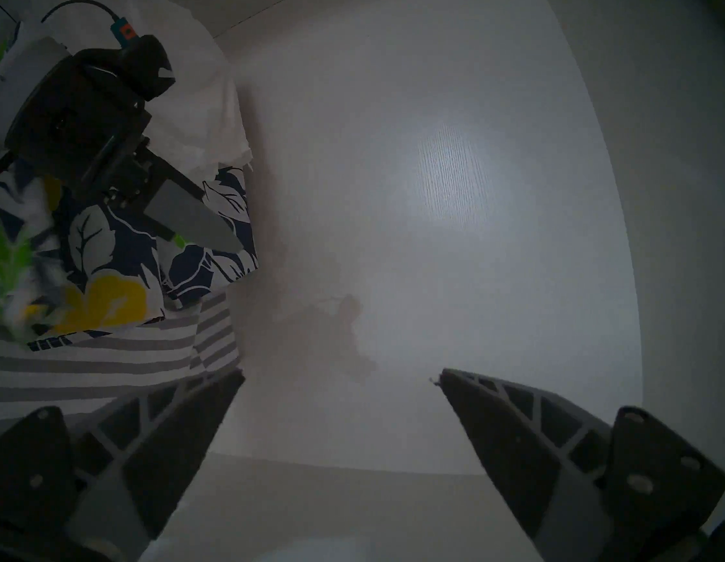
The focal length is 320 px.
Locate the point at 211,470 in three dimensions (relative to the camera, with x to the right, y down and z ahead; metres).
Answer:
(-0.279, 0.354, 0.529)

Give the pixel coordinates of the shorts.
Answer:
(115, 245)

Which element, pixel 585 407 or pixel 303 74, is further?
pixel 303 74

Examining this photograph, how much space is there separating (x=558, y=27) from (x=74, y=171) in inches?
25.68

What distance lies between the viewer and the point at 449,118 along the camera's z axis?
0.477 meters

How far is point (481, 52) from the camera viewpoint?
0.462 metres

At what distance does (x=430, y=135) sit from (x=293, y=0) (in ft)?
1.459

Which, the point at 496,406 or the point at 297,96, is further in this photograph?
the point at 297,96

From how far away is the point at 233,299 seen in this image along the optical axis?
59.7 cm

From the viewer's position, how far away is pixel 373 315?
510mm

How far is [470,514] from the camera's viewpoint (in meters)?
0.362

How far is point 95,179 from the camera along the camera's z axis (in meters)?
0.162

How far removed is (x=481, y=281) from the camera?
0.459m

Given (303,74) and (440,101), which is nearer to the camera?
(440,101)

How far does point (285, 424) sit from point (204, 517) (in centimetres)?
20.5

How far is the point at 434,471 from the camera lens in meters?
0.472

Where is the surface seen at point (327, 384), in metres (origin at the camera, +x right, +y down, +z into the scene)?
(-0.059, 0.178, 0.532)

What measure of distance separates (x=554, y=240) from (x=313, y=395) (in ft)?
1.486
